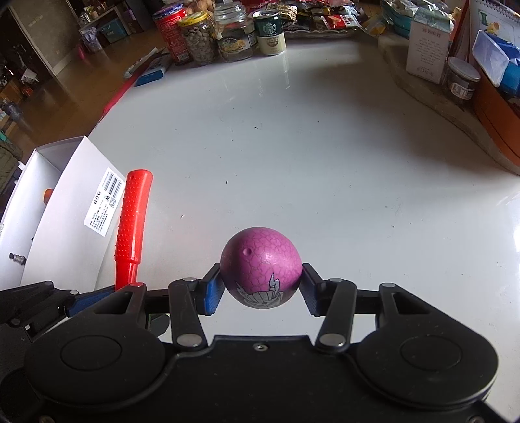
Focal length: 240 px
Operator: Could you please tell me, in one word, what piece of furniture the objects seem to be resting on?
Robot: Table
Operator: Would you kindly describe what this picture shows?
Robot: A black gripper holds a round purple object with a pale hand design over a light, shiny surface, with a red-handled item and a white box to the left and jars and packets along the far edge.
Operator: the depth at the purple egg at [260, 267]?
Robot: 10.4cm
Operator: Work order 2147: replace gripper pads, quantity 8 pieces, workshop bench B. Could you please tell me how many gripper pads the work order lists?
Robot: 8 pieces
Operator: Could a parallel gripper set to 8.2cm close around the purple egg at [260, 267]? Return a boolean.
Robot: true
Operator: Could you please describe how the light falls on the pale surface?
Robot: Soft, with a glossy sheen
